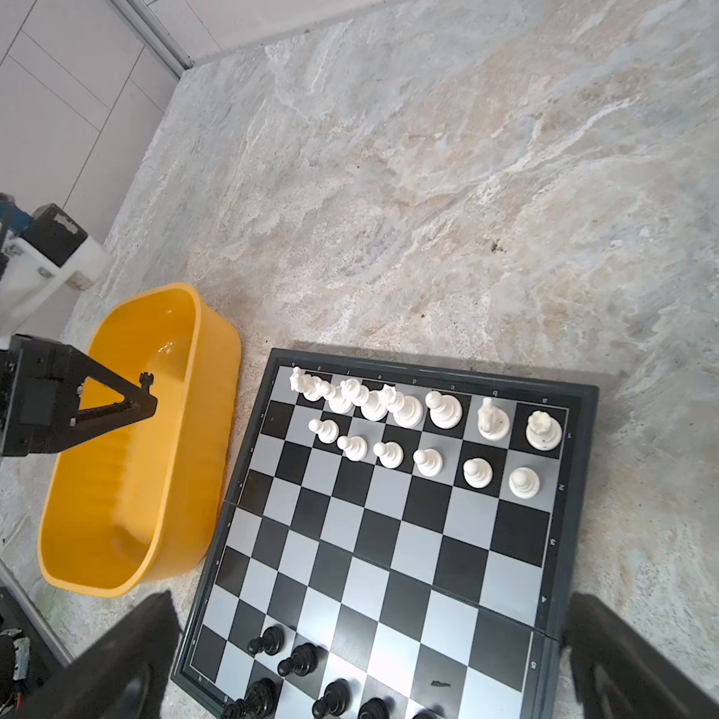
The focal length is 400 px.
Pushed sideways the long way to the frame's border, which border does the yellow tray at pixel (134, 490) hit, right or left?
Right
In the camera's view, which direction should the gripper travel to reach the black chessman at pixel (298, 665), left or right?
Left
